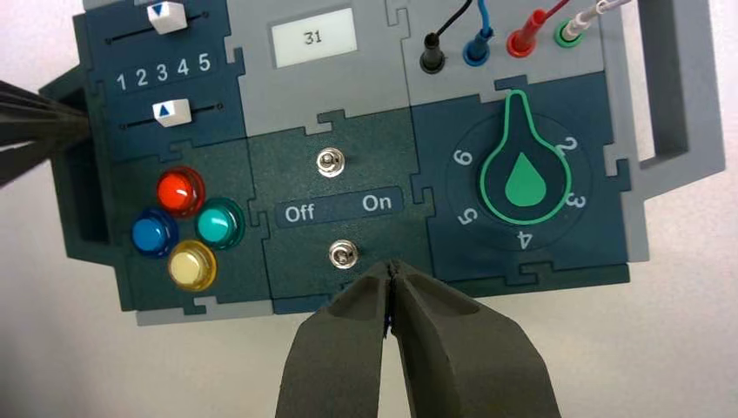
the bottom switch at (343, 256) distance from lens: 21.4 cm
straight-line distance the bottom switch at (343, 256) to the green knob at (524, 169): 10.7 cm
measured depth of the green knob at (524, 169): 17.6 cm
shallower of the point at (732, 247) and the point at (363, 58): the point at (363, 58)
